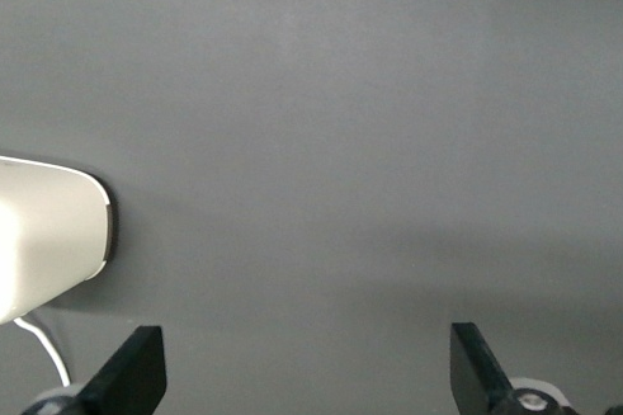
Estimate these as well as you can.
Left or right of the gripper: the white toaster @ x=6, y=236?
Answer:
Left.
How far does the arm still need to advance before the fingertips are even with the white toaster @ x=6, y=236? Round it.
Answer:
Roughly 26 cm.
